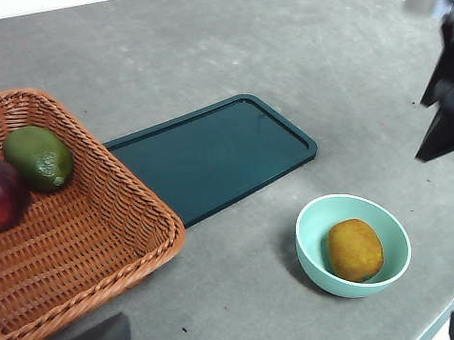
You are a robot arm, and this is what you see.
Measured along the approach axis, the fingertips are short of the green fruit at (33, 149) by 31.9 cm.
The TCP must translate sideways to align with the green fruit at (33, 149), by 25.5 cm left.
